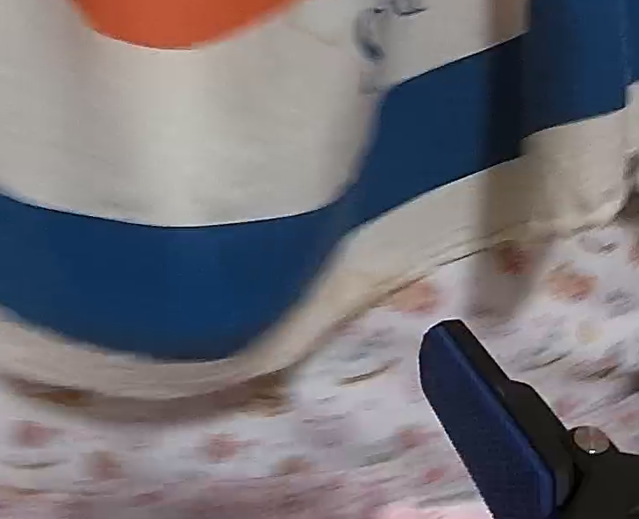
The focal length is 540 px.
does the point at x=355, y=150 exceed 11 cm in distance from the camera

Yes

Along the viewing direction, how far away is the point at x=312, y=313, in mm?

About 276 mm

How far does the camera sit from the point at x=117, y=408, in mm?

About 318 mm

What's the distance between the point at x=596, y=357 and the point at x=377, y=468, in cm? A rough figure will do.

About 19 cm

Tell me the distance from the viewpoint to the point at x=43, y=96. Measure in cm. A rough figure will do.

About 16 cm

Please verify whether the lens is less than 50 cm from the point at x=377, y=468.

Yes

